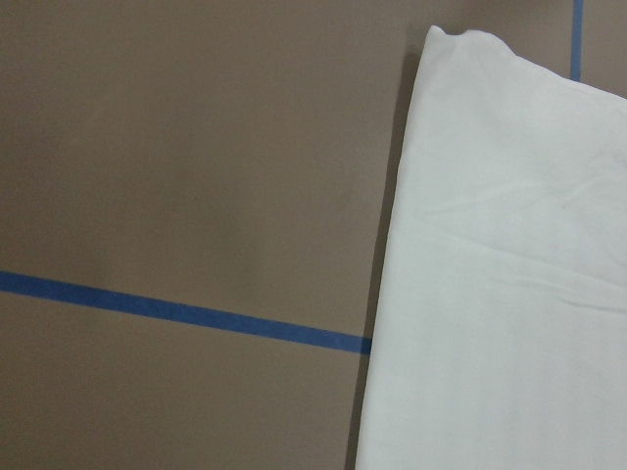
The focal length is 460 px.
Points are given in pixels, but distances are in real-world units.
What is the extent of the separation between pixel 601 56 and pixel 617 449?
303 mm

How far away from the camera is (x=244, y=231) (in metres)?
0.26

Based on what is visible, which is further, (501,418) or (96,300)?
(501,418)

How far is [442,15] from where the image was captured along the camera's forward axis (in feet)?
1.09

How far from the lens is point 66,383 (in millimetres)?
225

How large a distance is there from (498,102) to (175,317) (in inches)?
10.53

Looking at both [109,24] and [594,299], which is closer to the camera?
[109,24]

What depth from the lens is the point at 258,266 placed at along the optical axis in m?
0.26

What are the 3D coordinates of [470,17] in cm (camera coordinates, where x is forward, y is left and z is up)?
(34.0, -11.7, 16.5)

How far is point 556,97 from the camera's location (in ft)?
1.15

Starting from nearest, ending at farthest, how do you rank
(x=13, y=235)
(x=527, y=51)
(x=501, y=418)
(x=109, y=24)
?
(x=13, y=235) → (x=109, y=24) → (x=501, y=418) → (x=527, y=51)

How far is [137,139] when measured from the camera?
0.26 meters

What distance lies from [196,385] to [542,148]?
290mm

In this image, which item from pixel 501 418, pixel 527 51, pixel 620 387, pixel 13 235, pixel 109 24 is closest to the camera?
pixel 13 235

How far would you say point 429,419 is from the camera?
276 millimetres

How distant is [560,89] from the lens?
0.35 m

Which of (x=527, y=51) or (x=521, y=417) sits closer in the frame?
(x=521, y=417)

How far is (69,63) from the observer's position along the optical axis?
9.89 inches

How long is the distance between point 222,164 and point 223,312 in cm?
8.5

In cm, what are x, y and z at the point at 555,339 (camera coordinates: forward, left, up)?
(31.2, -16.6, -7.0)

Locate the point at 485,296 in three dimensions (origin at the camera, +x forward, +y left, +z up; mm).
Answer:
(301, -113, -39)

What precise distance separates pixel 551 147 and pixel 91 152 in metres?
0.31

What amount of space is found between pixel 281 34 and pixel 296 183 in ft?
0.32
